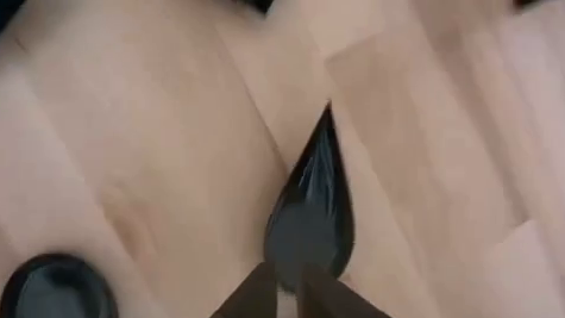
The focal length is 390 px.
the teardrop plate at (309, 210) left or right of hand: right
